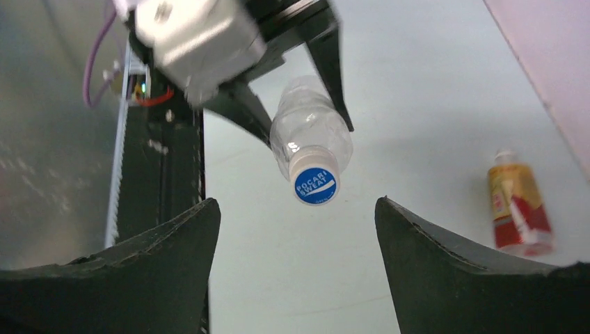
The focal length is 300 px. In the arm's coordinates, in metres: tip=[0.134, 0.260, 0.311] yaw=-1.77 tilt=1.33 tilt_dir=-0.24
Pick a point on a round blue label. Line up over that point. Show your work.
Round blue label: at (316, 181)
Where the gripper would land: (266, 272)
Gap right in the picture ≈ 0.014 m
Gap up in the picture ≈ 0.018 m
Picture right, in the arm's axes = (cos(yaw), sin(yaw)) = (cos(-1.77), sin(-1.77)) = (-0.198, -0.980)
Picture up, in the arm's axes = (-sin(yaw), cos(yaw)) = (0.980, -0.198)
Move = gap right × picture right + gap up × picture up = 0.014 × (-0.198, -0.980) + 0.018 × (0.980, -0.198) = (0.015, -0.017) m
Target = tip + move = (0.134, 0.260) + (0.015, -0.017) = (0.149, 0.243) m
Distance to move = √(0.015² + (-0.017)²) = 0.023 m
Lined up before moving (within 0.02 m)? 0.023 ≥ 0.02, so no
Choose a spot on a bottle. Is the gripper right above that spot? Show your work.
Bottle: at (310, 135)
Where the gripper would land: (266, 272)
Gap right in the picture ≈ 0.014 m
Gap up in the picture ≈ 0.058 m
Picture right, in the arm's axes = (cos(yaw), sin(yaw)) = (cos(-1.77), sin(-1.77)) = (-0.198, -0.980)
Picture up, in the arm's axes = (-sin(yaw), cos(yaw)) = (0.980, -0.198)
Move = gap right × picture right + gap up × picture up = 0.014 × (-0.198, -0.980) + 0.058 × (0.980, -0.198) = (0.054, -0.025) m
Target = tip + move = (0.134, 0.260) + (0.054, -0.025) = (0.188, 0.235) m
Distance to move = √(0.054² + (-0.025)²) = 0.060 m
Lined up (within 0.02 m)? 0.060 ≥ 0.02, so no
